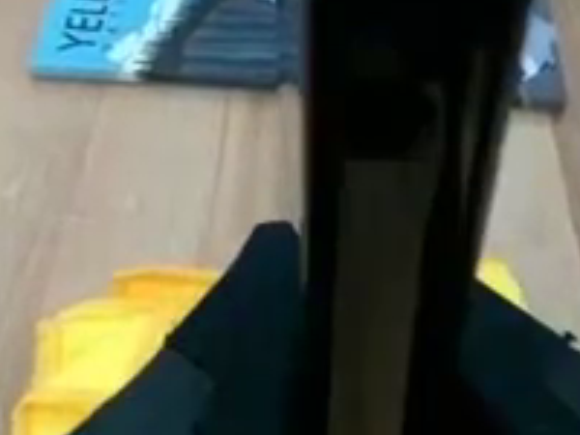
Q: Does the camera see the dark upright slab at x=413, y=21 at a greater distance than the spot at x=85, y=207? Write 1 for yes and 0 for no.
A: 0
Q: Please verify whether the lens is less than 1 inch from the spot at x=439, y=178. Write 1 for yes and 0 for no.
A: 0
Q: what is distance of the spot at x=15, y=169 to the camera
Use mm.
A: 350 millimetres
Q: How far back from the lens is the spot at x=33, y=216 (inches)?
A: 13.2 inches
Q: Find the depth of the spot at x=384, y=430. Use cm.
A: 7.3 centimetres
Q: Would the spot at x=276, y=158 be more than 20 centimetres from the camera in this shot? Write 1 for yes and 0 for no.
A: 1
